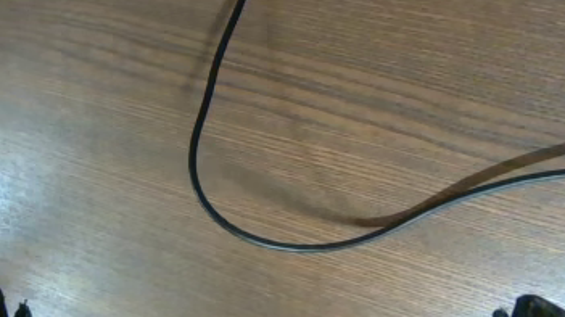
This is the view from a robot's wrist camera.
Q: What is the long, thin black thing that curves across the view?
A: It is a black cable.
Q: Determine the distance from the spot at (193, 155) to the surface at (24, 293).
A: 18.5 centimetres
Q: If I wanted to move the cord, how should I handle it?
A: Lift it gently, without sharp bends.
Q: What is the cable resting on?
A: The cable is lying on a brown surface with a wood grain pattern.
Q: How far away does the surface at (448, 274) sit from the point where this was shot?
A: 30.3 centimetres
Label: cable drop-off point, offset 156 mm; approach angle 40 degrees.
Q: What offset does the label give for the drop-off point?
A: The label gives an offset of 156 mm.
